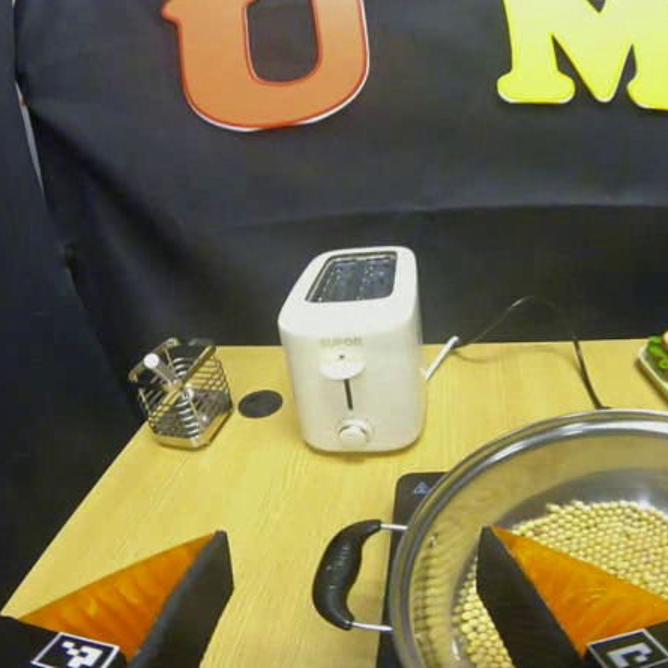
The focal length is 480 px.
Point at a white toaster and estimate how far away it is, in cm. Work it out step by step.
Pixel: (349, 314)
Opposite edges: (285, 356), (421, 345)
Span in the image = √((421 − 285)² + (356 − 345)²) = 136 px
Physical span ≈ 11.4 cm
Distance from the camera = focal length × physical span ÷ span in the image = 480 × 11.4 ÷ 136 = 40.2 cm
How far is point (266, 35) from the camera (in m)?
0.502
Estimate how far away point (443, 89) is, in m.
0.532
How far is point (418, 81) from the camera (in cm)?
52.9
